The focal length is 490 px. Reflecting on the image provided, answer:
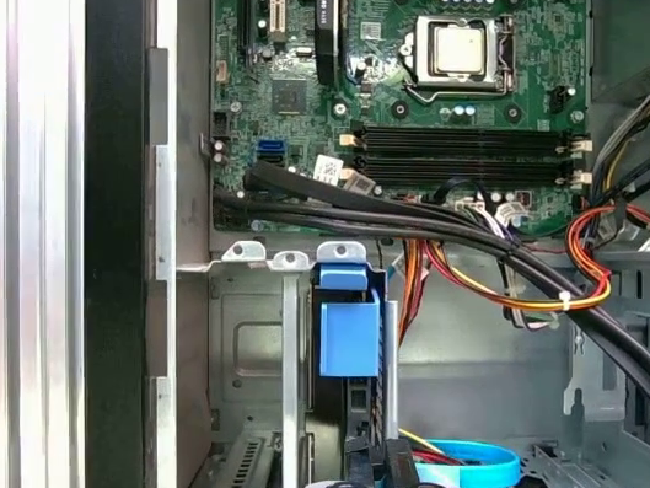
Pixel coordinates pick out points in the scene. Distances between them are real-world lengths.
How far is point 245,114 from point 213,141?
0.088ft

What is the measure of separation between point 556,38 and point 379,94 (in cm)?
12.5

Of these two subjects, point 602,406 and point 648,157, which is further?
point 648,157

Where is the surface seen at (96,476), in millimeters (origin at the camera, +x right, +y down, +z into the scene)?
(-72, 73, 151)

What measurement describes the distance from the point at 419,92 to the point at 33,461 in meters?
0.353

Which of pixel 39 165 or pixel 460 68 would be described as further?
pixel 39 165

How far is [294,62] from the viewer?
0.315m

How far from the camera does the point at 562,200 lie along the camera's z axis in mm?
314

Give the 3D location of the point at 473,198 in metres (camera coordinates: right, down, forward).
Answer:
(0.092, -0.028, 0.298)

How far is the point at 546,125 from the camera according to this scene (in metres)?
0.315

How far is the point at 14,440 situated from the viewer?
32.6cm

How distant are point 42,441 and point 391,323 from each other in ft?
0.913

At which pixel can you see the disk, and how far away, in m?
(349, 333), 0.170 m

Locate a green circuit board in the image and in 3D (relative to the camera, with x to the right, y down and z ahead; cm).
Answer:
(447, 112), at (8.0, -8.5, 31.4)

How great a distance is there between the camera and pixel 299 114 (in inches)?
12.34

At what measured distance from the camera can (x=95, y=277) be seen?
15.4 centimetres

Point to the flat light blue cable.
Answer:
(481,470)

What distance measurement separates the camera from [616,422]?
0.907 feet

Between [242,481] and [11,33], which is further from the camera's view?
[11,33]

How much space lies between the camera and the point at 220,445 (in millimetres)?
315
